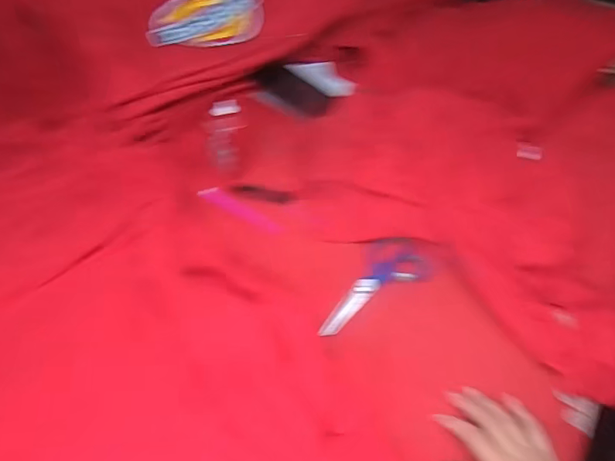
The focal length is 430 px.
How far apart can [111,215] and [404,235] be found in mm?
394

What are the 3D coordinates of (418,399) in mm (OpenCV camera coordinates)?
(115, 177, 453)

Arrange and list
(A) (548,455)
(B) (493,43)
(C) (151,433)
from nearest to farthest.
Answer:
1. (C) (151,433)
2. (A) (548,455)
3. (B) (493,43)

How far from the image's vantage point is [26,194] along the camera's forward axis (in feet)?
1.888

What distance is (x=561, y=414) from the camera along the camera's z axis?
1.611ft

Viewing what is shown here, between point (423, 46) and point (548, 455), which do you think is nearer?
point (548, 455)

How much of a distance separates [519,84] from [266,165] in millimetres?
552

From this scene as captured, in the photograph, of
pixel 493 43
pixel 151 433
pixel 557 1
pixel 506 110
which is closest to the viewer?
pixel 151 433

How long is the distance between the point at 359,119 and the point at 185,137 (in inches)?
10.05

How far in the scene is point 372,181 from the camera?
2.025 feet

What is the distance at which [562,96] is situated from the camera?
864 mm

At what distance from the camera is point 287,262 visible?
0.549 meters

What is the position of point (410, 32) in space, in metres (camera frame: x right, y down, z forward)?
(0.203, -0.394, 0.901)

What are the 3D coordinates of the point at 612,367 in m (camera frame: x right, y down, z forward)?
(0.332, 0.151, 0.489)

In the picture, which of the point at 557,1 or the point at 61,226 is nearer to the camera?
the point at 61,226

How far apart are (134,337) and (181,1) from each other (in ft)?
1.975

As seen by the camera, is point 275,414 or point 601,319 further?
point 601,319

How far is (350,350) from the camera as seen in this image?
47.7 cm

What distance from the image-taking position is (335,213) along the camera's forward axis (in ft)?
2.000

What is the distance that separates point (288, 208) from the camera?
613mm

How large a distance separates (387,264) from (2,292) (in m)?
0.472

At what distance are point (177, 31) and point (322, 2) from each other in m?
0.290

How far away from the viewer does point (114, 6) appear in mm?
683
